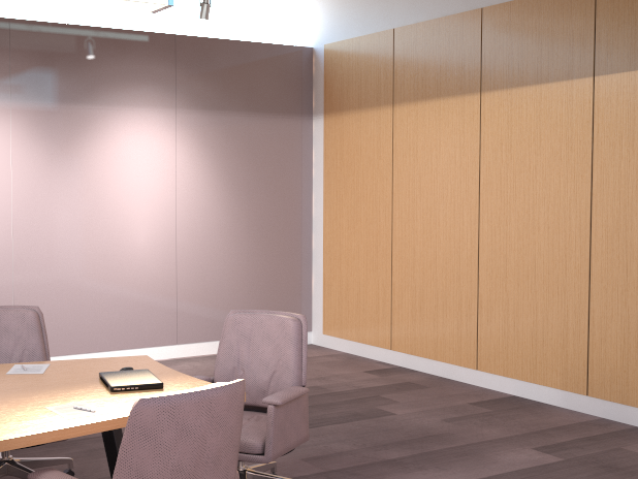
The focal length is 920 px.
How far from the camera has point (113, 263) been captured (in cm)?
819

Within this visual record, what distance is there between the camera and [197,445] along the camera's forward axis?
2967 mm

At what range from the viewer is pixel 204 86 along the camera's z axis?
8.65m

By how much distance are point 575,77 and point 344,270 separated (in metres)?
3.16

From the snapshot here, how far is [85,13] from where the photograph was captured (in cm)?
827

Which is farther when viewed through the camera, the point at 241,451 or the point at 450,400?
the point at 450,400

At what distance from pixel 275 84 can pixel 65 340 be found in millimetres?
3234

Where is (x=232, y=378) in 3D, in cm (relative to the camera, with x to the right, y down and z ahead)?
(-45, 73, 478)

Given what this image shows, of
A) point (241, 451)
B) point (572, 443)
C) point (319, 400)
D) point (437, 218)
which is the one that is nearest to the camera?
point (241, 451)

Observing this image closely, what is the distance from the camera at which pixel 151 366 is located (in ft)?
14.2

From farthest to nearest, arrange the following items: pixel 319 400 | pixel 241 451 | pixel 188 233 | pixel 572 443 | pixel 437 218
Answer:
pixel 188 233
pixel 437 218
pixel 319 400
pixel 572 443
pixel 241 451

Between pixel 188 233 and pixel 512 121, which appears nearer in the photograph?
pixel 512 121

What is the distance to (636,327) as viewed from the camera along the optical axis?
6.33m

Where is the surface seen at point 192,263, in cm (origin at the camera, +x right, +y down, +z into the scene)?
(-121, 23, 866)

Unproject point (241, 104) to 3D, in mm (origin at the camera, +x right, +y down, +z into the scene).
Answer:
(-761, -1312, 8887)

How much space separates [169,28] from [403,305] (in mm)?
3455

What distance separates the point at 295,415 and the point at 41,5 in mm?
5188

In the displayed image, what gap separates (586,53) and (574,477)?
9.88ft

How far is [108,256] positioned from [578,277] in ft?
13.2

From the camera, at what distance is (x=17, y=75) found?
761 cm

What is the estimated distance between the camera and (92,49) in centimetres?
799

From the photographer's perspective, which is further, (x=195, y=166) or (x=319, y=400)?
(x=195, y=166)

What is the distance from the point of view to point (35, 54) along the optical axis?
7.70 meters
